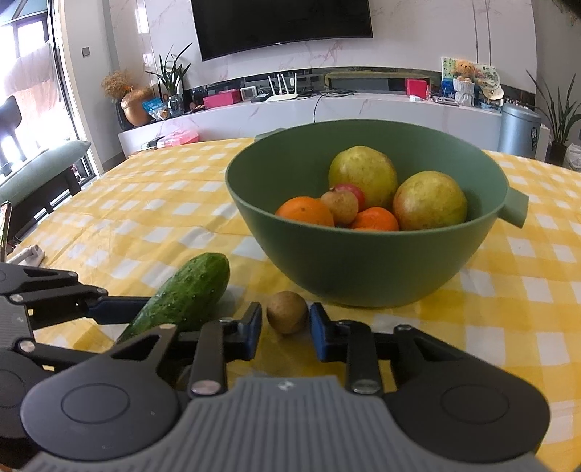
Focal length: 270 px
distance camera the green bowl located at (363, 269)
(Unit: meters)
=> About 0.119 meters
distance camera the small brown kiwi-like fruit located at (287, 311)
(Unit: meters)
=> About 0.140 meters
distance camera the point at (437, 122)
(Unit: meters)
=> About 1.276 meters
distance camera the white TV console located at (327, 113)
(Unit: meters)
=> About 1.478 meters
